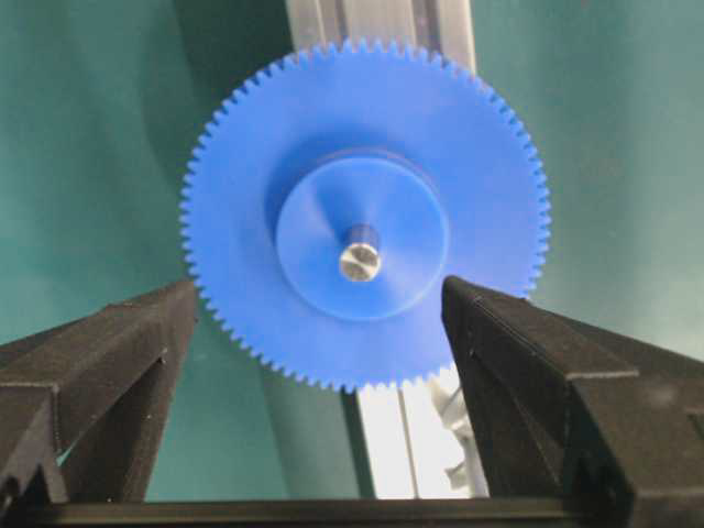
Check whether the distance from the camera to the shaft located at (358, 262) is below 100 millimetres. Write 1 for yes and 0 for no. 0
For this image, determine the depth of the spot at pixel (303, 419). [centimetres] 31
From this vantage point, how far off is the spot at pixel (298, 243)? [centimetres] 21
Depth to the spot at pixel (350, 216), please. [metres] 0.20
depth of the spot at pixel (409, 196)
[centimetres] 20
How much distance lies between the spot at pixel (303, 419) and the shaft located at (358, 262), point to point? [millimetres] 137
